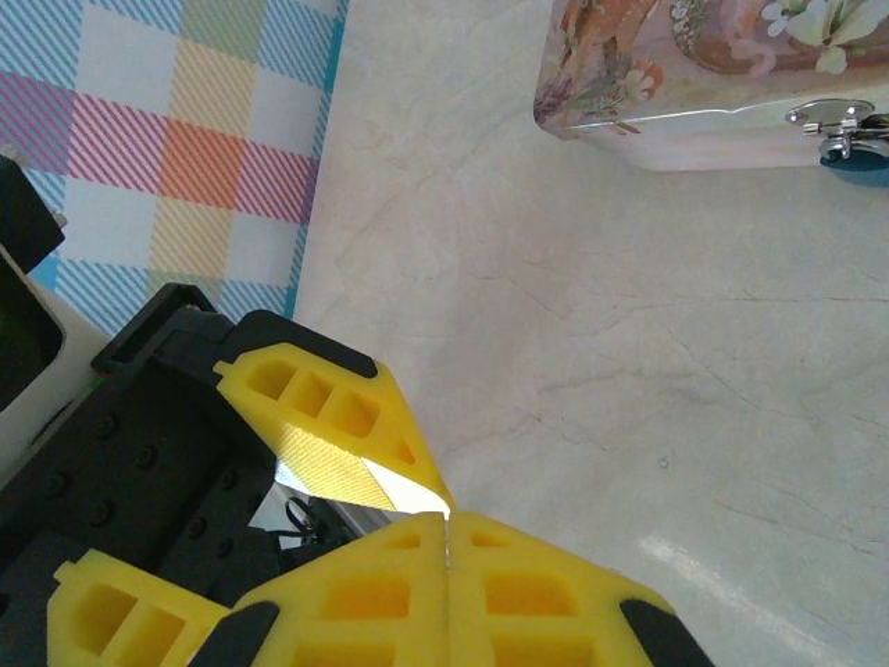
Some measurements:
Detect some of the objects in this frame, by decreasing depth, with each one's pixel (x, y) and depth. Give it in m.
1. colorful plaid cloth: [181, 141]; 0.627 m
2. floral decorated box: [663, 85]; 0.205 m

